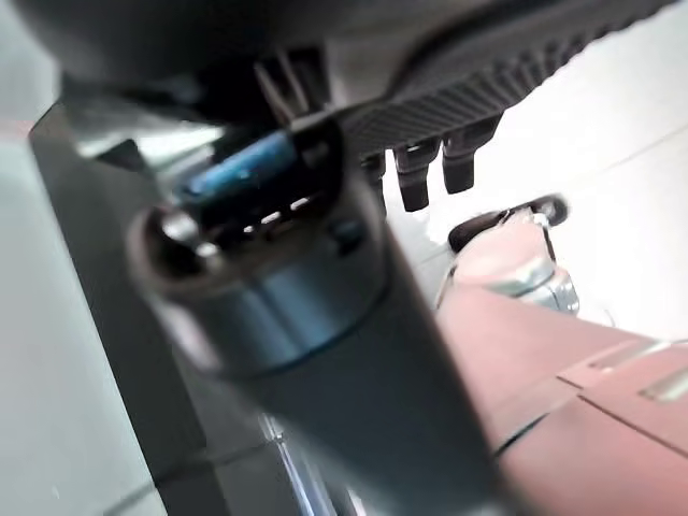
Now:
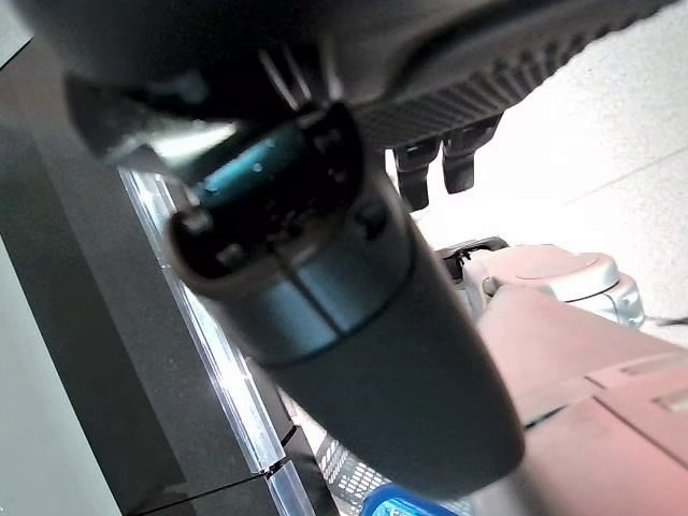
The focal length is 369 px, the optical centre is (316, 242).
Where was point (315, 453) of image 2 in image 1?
hidden
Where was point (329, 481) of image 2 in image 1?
hidden
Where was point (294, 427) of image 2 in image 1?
hidden
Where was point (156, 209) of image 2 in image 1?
hidden
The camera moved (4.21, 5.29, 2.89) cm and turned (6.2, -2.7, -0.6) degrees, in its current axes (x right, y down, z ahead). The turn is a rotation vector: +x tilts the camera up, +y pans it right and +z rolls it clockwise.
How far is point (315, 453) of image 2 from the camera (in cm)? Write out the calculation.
Match in image 1: hidden, so can't triangulate
Depth by eye ≈ 63.8 cm
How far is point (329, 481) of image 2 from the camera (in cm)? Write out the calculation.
Match in image 1: hidden, so can't triangulate
Depth by eye ≈ 63.9 cm
